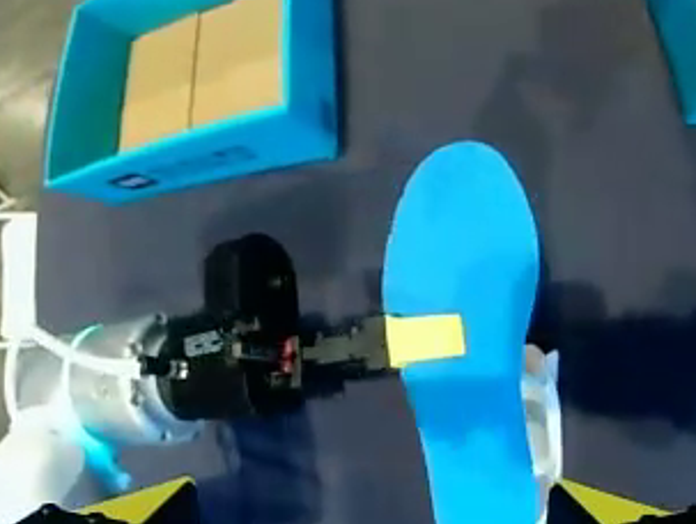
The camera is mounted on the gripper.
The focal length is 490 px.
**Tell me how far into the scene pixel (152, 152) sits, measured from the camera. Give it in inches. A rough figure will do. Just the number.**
19

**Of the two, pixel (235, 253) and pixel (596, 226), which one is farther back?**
pixel (596, 226)

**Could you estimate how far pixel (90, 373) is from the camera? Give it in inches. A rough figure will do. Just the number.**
11

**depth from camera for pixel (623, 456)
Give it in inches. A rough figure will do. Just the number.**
17

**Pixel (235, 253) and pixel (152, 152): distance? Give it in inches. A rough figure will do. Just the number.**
11

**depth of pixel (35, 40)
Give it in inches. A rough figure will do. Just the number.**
85

